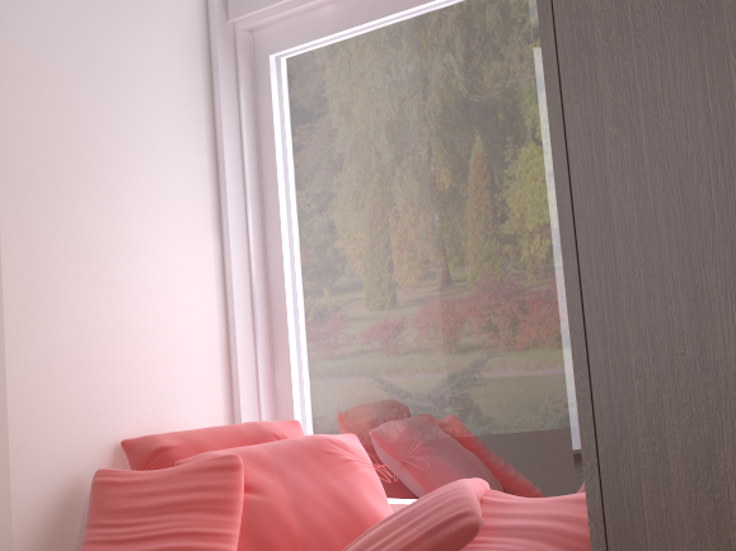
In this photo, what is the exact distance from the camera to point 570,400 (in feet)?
7.58

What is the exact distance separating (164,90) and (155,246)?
39 cm

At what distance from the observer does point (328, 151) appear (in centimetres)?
278

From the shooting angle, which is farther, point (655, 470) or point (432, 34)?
point (432, 34)

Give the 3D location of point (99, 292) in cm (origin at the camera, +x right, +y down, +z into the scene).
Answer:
(-61, 4, 260)

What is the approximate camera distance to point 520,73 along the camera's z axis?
7.80 feet

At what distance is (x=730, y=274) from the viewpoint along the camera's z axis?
51.4 inches

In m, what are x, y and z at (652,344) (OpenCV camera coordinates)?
(0.35, 0.09, 1.38)

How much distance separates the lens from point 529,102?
2.36m

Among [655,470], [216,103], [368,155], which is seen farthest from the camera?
[216,103]

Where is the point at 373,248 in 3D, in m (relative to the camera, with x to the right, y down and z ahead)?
(0.01, -0.07, 2.68)

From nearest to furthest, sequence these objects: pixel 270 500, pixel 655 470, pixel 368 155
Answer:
pixel 655 470
pixel 270 500
pixel 368 155

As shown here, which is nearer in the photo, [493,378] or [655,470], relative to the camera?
[655,470]

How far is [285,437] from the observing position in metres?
2.68

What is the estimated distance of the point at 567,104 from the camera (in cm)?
145

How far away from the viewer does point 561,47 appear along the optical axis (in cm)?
146

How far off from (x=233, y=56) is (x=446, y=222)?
2.61ft

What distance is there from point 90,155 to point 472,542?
128cm

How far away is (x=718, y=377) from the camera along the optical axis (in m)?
1.32

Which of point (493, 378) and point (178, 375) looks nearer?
point (493, 378)

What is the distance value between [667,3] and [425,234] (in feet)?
4.15

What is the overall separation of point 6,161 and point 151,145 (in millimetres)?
386

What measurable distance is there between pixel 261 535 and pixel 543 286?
2.54ft
